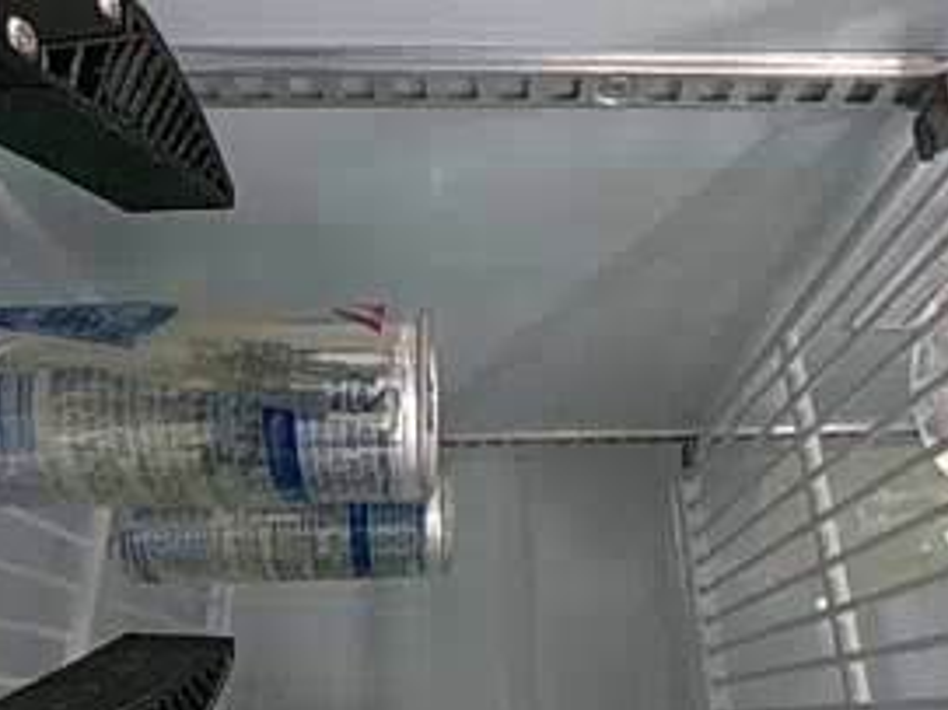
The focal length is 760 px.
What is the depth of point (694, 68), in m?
0.203
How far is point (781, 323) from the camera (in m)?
0.345
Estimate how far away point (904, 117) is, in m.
0.223
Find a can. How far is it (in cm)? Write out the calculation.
Pixel: (323, 540)
Edges: (117, 556), (448, 526)
Size in pixels = √((448 - 117)² + (556 - 526)²) = 332 px
Physical size ≈ 13.1 cm
Depth = focal length · physical size / size in pixels = 760 · 13.1 / 332 = 30.0 cm
